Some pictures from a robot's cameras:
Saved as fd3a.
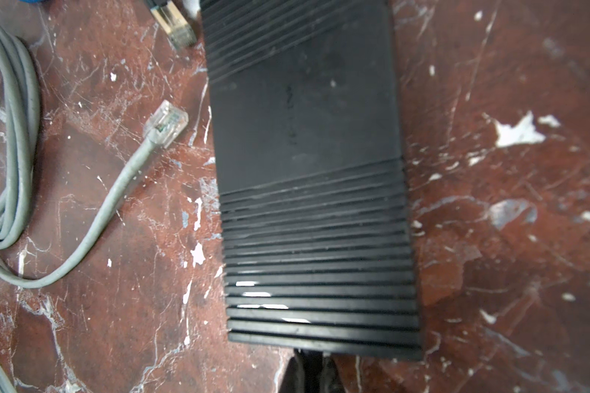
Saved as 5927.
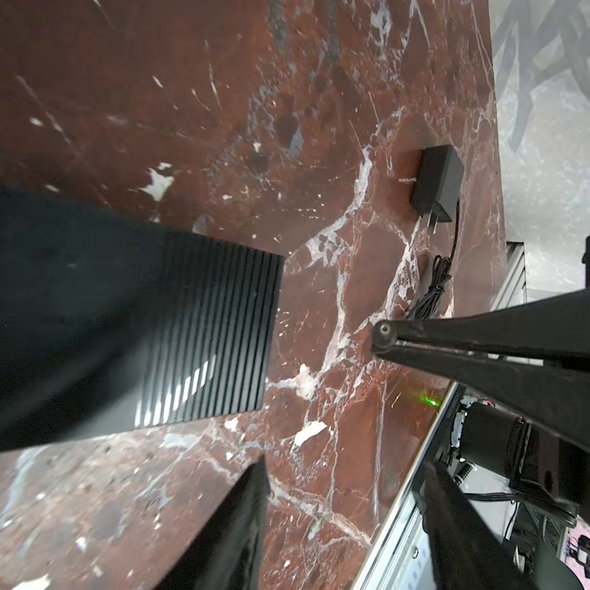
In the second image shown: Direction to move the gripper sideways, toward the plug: right.
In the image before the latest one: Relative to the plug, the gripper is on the right.
